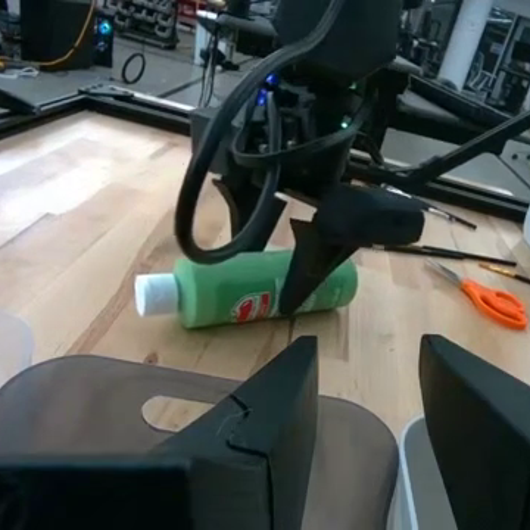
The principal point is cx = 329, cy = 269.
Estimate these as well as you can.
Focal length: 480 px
how far away is the green bottle from the gripper's fingertips in x, y and z? use mm and camera axes x right, y down, z forward, measuring from the fingertips. (-81, -3, 207)
